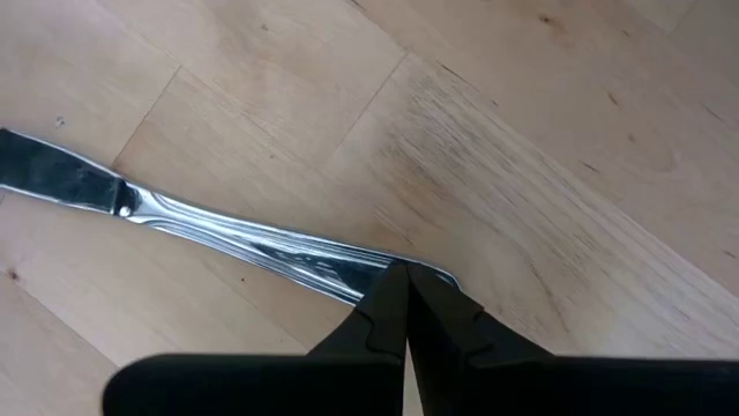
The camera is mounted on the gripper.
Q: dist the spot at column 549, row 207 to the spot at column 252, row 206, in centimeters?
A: 8.8
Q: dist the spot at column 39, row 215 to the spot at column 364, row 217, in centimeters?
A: 10.5
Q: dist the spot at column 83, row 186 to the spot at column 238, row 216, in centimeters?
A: 5.1
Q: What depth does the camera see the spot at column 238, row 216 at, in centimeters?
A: 11.4
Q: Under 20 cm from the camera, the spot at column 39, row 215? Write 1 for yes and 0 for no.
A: 1
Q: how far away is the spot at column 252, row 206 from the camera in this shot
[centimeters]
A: 11.4
